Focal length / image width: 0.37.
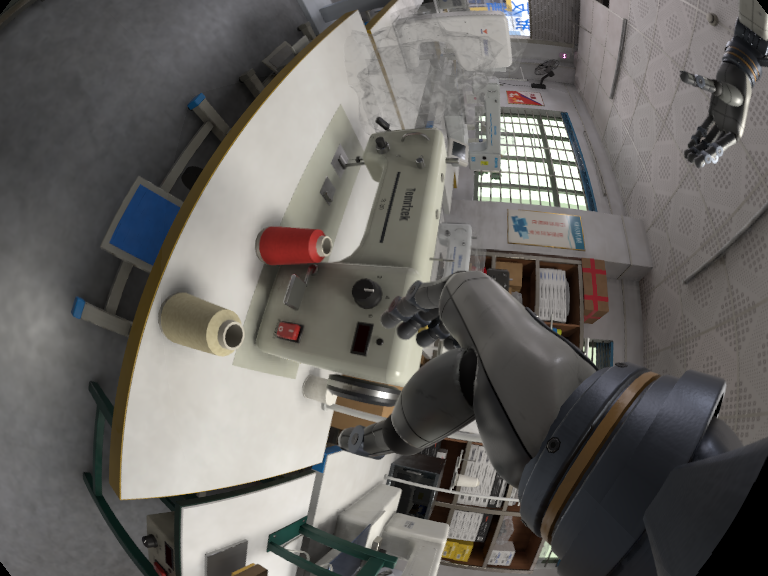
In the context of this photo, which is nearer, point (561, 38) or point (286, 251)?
point (286, 251)

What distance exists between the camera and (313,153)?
0.520 meters

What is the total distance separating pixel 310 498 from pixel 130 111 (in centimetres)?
132.6

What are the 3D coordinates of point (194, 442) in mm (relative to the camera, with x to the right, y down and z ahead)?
(-271, 221, 301)

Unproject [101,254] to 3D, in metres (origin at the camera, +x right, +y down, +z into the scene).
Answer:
(-0.897, -0.106, 0.578)

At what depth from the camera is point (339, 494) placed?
76.1 cm

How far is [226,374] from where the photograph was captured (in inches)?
14.54

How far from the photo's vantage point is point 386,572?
642 mm

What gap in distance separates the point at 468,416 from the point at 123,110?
1.186 meters

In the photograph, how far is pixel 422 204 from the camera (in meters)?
0.445

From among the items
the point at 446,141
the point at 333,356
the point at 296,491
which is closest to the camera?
the point at 333,356

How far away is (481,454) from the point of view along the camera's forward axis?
185.9 centimetres

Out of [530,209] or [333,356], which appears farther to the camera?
[530,209]

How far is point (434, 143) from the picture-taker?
496 millimetres

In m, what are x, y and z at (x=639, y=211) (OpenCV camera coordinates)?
(2.884, -0.863, 2.204)

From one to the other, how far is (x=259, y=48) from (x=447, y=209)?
1625 millimetres

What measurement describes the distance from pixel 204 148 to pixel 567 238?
292.7cm

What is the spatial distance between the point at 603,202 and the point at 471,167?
2135 mm

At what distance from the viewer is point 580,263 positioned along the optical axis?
2144 millimetres

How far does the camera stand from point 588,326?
91.29 inches

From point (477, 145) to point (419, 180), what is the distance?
1.910 m

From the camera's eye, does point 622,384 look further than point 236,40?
No

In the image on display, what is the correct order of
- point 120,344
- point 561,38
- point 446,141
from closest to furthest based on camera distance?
point 120,344 → point 446,141 → point 561,38
